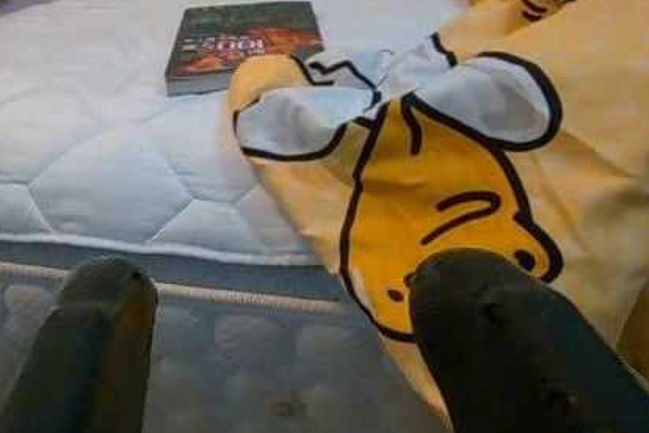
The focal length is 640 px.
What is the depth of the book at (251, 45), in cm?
59.7
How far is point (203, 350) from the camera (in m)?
0.524
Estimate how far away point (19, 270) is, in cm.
54.5
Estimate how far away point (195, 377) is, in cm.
54.7
